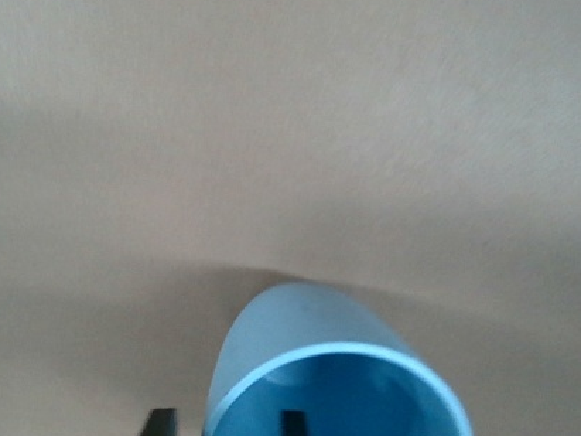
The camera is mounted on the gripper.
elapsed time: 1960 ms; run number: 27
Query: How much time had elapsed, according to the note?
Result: 1960 ms
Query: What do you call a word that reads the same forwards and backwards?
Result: A palindrome
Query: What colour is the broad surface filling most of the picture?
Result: Greyish beige
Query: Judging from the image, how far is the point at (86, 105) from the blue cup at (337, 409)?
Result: approx. 6.2 inches
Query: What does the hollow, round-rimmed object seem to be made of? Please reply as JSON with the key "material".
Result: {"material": "plastic"}
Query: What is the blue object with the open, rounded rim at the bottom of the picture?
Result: It looks like a cup.
